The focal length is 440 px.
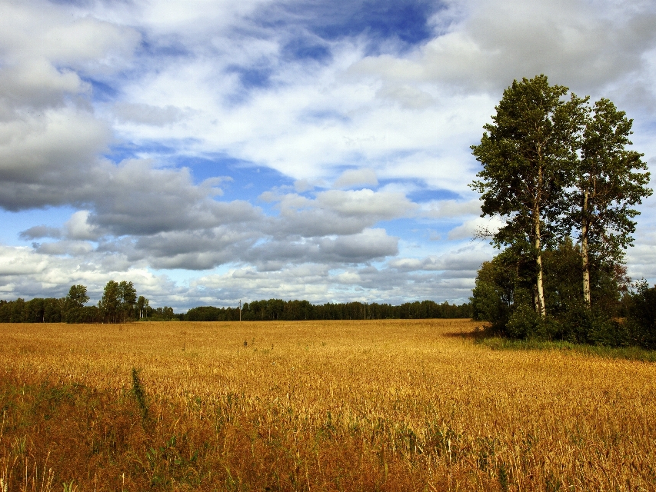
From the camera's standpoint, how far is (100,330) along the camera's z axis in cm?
6047

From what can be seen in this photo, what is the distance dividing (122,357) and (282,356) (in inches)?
328

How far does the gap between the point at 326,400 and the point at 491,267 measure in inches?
936

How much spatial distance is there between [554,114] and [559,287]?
1087 centimetres

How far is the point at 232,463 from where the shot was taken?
6640mm

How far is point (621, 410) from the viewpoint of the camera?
10456 mm

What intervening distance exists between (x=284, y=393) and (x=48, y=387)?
6.61 m

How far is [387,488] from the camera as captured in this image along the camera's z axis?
19.3 ft

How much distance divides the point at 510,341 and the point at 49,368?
24.3 m

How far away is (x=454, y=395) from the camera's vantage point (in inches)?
469

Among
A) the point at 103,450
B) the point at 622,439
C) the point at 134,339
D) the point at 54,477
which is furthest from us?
the point at 134,339

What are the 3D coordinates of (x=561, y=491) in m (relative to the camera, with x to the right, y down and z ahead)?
(3.16, 3.33, 6.12)

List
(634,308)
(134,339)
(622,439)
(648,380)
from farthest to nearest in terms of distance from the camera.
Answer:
1. (134,339)
2. (634,308)
3. (648,380)
4. (622,439)

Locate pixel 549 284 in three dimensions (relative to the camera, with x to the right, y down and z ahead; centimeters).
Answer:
(1451, 256, 2959)

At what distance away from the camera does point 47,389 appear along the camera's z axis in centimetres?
1182

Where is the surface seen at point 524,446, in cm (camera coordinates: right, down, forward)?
(338, 346, 777)

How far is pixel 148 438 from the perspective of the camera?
753 cm

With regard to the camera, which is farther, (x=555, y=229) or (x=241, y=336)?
(x=241, y=336)

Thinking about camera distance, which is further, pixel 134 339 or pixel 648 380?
pixel 134 339

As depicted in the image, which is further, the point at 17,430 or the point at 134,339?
the point at 134,339

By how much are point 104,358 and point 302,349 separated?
1103 centimetres

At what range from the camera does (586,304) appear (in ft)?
86.7

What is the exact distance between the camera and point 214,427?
8421 millimetres
